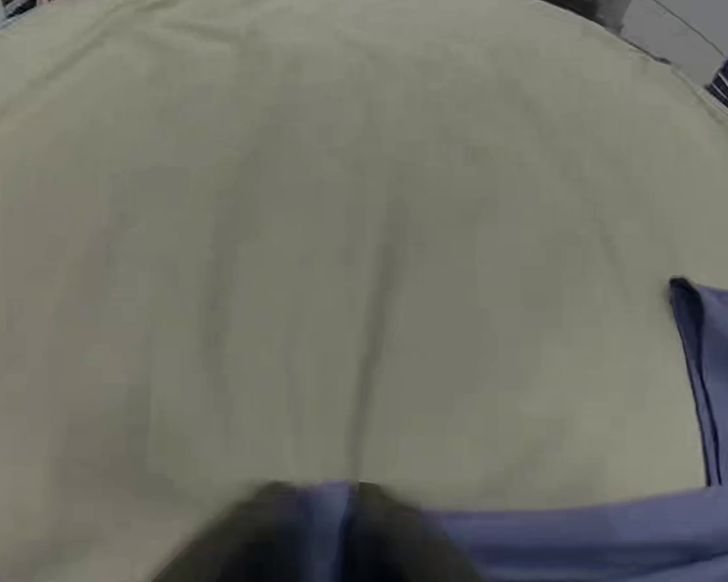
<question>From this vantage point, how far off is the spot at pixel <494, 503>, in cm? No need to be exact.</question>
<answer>10 cm</answer>
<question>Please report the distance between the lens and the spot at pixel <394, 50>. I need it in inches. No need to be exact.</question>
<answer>9 in</answer>
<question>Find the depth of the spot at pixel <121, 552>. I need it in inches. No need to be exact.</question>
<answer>3 in</answer>
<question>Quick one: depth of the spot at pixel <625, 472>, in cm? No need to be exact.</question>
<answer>11 cm</answer>
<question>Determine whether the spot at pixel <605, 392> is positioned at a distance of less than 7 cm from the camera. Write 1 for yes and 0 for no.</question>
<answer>0</answer>
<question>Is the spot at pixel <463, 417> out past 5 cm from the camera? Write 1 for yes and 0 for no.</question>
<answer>1</answer>
